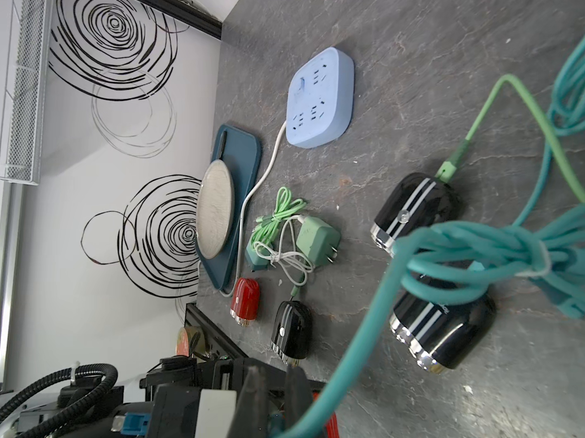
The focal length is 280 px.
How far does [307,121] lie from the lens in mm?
353

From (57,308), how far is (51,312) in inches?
0.48

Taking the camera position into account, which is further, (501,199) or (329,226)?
(329,226)

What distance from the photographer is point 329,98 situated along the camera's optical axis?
12.79 inches

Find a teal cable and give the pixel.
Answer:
(335, 385)

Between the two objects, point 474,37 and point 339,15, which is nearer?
point 474,37

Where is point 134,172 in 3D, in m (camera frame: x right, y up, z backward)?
(-0.398, 0.108, -0.675)

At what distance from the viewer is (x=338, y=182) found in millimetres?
342

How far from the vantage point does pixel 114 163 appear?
2.128 ft

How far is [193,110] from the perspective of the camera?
2.482 ft

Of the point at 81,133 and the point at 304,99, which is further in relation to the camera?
the point at 81,133

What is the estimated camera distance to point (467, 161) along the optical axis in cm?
23.1

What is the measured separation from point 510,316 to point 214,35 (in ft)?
2.877

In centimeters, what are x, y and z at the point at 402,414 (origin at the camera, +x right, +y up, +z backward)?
(9.8, -16.4, -25.2)

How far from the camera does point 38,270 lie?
1.853 feet

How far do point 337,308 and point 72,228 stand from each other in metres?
0.625

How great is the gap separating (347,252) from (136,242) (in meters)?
0.585

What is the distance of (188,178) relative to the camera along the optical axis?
75.4 cm
